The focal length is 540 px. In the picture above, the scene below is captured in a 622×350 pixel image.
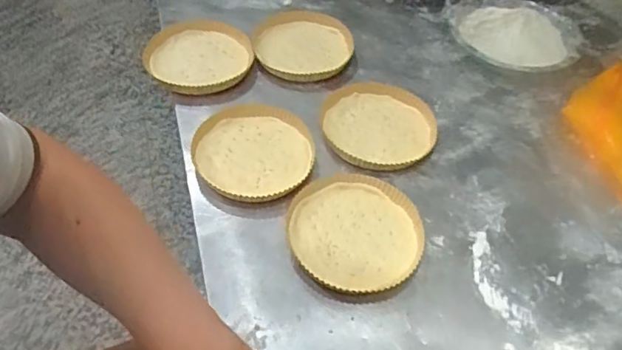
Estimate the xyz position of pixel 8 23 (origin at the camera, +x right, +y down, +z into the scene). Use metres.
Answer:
(-1.268, -0.633, 2.271)

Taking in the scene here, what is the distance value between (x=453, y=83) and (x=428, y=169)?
187 millimetres

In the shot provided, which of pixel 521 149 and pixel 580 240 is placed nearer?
pixel 580 240

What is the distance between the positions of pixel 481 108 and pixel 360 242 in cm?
30.0

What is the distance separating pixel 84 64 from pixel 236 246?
68.29 inches

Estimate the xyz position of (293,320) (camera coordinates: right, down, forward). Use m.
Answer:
(-0.017, 0.145, 0.542)

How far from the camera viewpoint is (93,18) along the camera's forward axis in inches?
89.97

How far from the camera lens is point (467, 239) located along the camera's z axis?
2.018ft

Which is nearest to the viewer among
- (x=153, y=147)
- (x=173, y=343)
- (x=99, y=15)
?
(x=173, y=343)

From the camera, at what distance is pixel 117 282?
0.352 metres

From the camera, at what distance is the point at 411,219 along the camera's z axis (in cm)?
60.8

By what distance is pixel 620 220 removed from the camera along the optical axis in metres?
0.651

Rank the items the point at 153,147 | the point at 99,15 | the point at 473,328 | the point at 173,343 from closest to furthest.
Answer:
the point at 173,343 < the point at 473,328 < the point at 153,147 < the point at 99,15

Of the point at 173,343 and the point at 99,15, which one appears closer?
the point at 173,343

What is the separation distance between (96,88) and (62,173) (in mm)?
1734

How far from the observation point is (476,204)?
65.0cm

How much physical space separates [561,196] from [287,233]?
343 millimetres

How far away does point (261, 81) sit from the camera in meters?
0.787

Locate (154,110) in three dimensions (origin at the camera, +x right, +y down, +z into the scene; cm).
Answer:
(-54.4, -22.5, 188.5)

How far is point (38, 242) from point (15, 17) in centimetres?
230.8

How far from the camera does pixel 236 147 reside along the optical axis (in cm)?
68.4

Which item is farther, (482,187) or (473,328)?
(482,187)

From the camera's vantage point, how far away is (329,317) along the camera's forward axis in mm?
544
